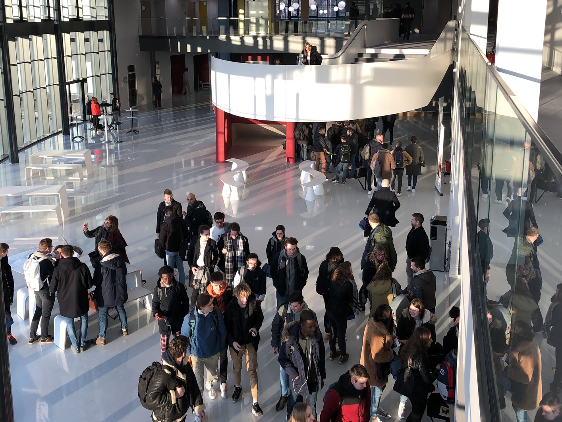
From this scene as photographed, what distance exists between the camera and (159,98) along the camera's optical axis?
31.6 m

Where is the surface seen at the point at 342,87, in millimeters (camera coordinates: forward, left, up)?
(16244, -1600, 3182)

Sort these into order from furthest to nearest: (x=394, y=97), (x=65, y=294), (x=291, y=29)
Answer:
(x=291, y=29) → (x=394, y=97) → (x=65, y=294)

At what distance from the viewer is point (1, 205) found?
14.3 meters

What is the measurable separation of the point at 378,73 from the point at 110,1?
1649 centimetres

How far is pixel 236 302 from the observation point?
22.3 ft

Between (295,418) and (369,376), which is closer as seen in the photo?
(295,418)

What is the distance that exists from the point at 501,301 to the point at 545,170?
738 millimetres

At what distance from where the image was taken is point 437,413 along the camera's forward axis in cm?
620

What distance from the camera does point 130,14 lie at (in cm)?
2994

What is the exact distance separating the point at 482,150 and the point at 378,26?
2134 centimetres

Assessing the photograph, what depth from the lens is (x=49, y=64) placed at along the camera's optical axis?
77.6 feet

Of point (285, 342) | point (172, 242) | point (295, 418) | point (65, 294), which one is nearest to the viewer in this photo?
point (295, 418)

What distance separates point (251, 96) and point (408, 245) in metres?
8.88

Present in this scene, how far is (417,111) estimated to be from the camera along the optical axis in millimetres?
29364

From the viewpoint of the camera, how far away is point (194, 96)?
120 feet

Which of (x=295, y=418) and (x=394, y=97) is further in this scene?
(x=394, y=97)

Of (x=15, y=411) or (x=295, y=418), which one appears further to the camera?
(x=15, y=411)

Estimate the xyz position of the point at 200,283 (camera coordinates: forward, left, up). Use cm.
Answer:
(774, 100, -90)

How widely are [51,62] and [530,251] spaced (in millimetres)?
24443

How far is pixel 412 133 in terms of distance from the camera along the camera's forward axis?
80.1 feet

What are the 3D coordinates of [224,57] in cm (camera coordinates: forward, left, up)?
(3767, 342, 924)

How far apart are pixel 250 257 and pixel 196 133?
55.5 ft
